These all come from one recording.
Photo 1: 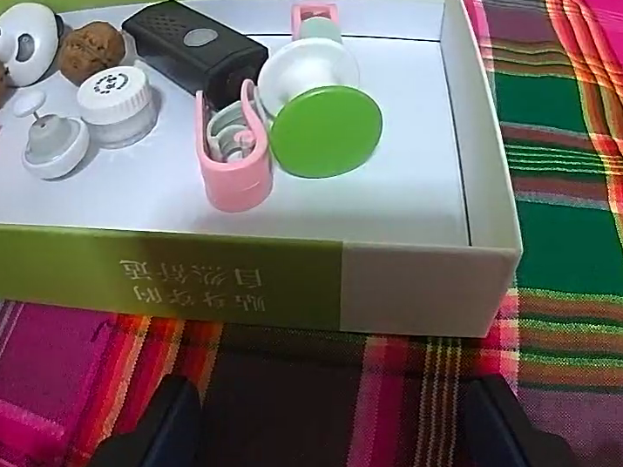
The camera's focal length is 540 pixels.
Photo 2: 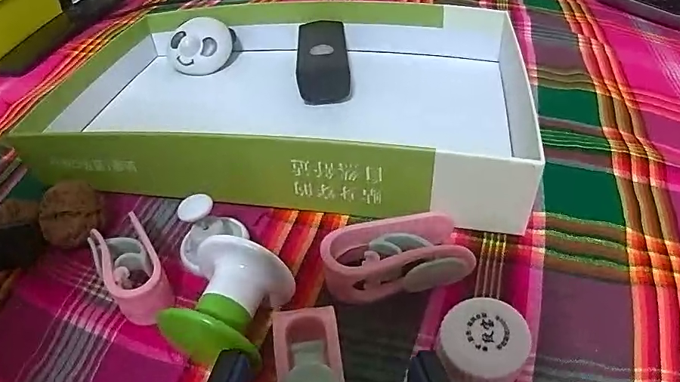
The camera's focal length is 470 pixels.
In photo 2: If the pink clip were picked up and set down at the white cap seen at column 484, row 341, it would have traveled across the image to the right.
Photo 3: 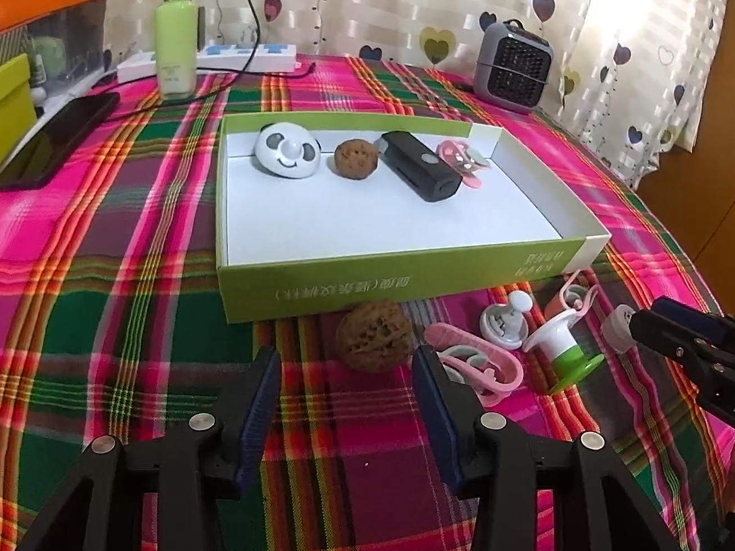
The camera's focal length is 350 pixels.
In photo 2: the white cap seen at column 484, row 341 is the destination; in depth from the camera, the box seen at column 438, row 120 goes closer
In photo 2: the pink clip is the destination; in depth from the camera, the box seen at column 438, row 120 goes closer
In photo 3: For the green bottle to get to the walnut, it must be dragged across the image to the right.
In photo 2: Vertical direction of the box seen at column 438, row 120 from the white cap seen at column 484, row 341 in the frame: up
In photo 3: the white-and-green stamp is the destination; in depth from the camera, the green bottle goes closer
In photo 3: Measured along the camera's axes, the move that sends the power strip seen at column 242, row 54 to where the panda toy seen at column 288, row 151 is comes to 9.7 cm right, 20.0 cm down and 16.0 cm back.
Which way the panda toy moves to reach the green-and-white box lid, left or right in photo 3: right.
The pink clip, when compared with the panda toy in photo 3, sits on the right.
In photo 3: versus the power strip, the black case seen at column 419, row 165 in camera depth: closer
